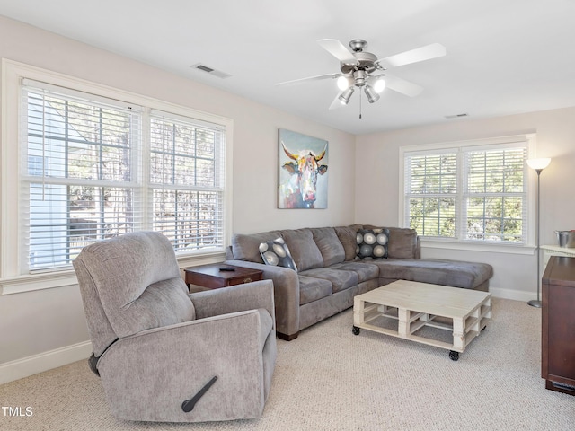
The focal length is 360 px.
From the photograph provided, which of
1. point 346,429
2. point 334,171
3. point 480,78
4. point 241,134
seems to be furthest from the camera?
point 334,171

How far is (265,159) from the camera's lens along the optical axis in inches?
170

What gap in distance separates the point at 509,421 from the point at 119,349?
2101 mm

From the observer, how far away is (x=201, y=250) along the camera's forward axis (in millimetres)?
3625

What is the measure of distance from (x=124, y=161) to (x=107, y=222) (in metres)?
0.53

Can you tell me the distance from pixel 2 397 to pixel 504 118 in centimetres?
573

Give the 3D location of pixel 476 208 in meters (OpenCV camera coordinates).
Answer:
(2.61, -0.09, 4.93)

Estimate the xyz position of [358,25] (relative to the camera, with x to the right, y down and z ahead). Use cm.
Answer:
(47, -126, 237)

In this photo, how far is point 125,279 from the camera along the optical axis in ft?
5.92

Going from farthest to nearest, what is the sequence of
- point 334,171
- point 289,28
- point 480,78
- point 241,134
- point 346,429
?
point 334,171
point 241,134
point 480,78
point 289,28
point 346,429

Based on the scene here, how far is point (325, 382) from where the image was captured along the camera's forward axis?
93.7 inches

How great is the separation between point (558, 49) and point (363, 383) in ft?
9.41

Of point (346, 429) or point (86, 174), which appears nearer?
point (346, 429)

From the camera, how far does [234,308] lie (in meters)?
2.40

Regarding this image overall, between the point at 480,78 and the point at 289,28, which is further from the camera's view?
the point at 480,78

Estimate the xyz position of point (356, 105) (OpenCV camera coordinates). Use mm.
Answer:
(807, -1292, 4199)

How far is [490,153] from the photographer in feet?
15.8

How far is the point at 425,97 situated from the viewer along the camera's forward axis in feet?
12.8

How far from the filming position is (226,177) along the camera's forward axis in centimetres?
383

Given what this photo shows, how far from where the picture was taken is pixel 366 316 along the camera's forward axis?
366 centimetres

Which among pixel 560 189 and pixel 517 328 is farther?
pixel 560 189

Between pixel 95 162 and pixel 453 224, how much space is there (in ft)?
14.9

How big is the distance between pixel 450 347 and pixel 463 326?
0.20 meters
